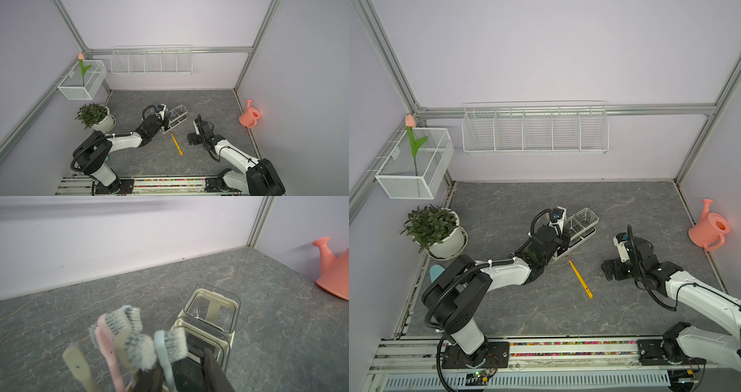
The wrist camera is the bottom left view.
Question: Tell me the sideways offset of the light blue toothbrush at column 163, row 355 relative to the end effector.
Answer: 9 millimeters to the left

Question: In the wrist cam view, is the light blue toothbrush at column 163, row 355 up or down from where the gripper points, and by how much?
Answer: 23 millimeters up

